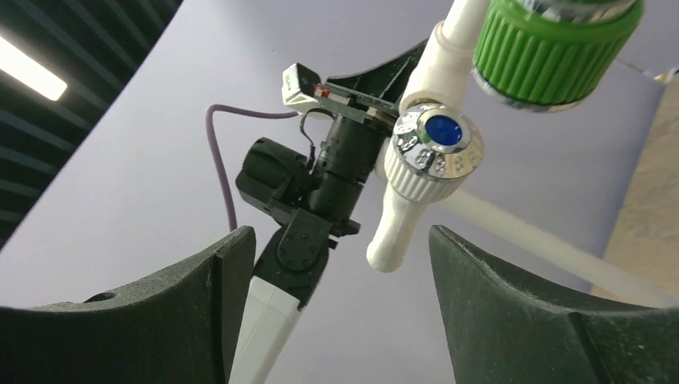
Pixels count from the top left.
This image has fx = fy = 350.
What is the distance between the spot at (460,243) and the spot at (87,207), measured point to point in centimetres?
73.2cm.
In this picture, how far from the camera is the spot at (326,162) in centimetres?
34.5cm.
Looking at this photo, what's the depth of the spot at (206,231) in centimetres?
61.5cm.
The spot at (134,354) from the spot at (220,317), distance in centimetres?
4.3cm.
Distance of the spot at (460,243) from the lens in centimetres?
11.8cm.
Find the depth of the spot at (233,27). Measure in centimetres.
70.1cm.
Tell me the distance from the camera to the spot at (220,317). Measure in centimetres.
10.7cm.
From this vantage point, how far off is the spot at (134,354) in centimetres?
6.4cm.
